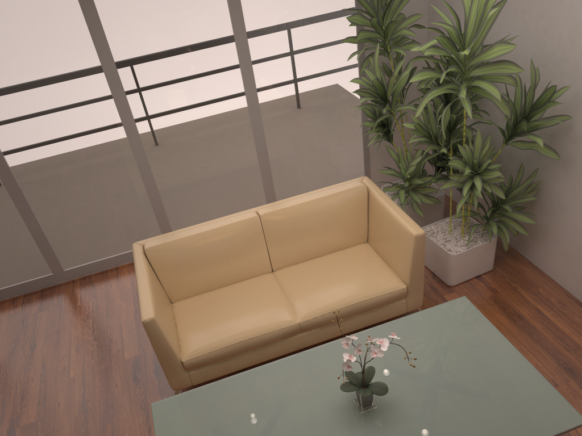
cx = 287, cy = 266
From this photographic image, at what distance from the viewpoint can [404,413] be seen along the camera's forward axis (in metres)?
2.37

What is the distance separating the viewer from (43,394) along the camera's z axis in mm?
3547

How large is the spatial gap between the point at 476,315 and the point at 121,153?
9.82 ft

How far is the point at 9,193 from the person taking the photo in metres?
4.00

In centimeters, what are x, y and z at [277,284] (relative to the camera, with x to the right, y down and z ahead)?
(-7, 13, 352)

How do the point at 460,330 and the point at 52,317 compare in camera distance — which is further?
the point at 52,317

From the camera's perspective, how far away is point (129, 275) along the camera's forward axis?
454 centimetres

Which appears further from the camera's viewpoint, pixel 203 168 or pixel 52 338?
pixel 203 168

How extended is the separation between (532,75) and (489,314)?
1.59 meters

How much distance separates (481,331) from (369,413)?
2.63ft

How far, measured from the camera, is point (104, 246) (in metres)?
4.52

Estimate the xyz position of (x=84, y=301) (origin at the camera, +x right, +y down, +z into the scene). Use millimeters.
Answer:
(-1748, 298, 4331)

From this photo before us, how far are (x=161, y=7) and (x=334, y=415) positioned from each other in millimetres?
3066

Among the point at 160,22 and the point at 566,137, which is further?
the point at 160,22

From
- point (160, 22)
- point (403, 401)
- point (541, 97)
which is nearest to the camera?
point (403, 401)

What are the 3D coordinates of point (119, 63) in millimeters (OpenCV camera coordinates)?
(-1251, -1510, 3731)

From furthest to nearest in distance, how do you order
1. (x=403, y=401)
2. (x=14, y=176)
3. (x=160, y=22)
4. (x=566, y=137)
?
(x=14, y=176)
(x=160, y=22)
(x=566, y=137)
(x=403, y=401)

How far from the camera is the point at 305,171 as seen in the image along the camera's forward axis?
472 cm

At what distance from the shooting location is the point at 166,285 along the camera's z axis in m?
3.45

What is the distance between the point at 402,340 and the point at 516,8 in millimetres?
2330

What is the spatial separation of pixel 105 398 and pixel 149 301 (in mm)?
974

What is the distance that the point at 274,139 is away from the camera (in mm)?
4447

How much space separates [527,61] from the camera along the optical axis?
3.33 m
